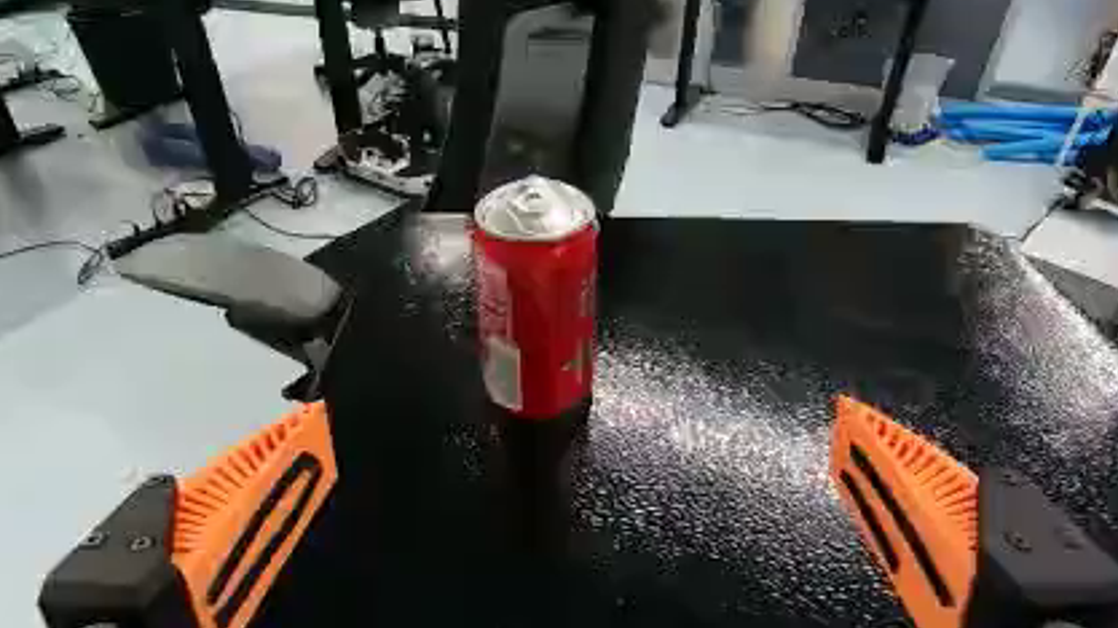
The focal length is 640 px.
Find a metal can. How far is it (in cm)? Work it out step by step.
Position in the image: (537, 320)
Edge pixels: (534, 175), (534, 417)
Apparent size = 417 - 175 = 242 px
Actual size ≈ 11.5 cm
Depth = focal length * actual size / apparent size = 640 * 11.5 / 242 = 30.4 cm
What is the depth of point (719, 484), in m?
0.296
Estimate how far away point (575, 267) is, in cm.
27.2
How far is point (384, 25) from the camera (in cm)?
287.2
